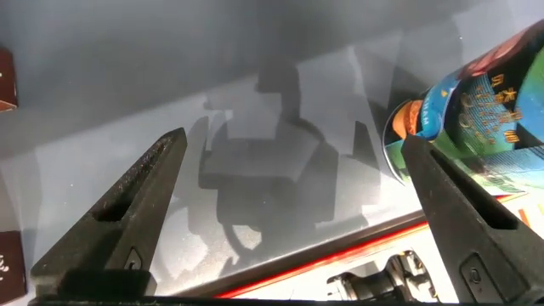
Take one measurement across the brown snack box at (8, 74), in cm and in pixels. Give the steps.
Physical size ≈ 4.2 cm
Endpoints: (8, 51), (8, 110)
Size in pixels = 110 - 51 = 59 px
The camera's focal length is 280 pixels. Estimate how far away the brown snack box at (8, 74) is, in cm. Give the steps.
Distance from the camera = focal length · physical size / size in pixels = 280 · 4.2 / 59 = 19.9 cm
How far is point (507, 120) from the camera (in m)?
0.095
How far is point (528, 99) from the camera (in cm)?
8.8
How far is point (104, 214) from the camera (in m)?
0.082
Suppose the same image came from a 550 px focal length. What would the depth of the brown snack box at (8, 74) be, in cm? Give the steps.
Distance from the camera = focal length · physical size / size in pixels = 550 · 4.2 / 59 = 39.2 cm
